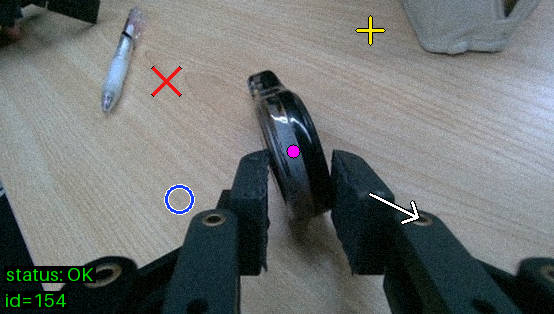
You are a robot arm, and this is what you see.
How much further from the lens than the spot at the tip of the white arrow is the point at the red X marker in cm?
13.2 cm
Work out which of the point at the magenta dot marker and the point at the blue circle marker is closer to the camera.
the point at the magenta dot marker
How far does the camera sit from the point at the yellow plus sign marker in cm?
19.6 cm
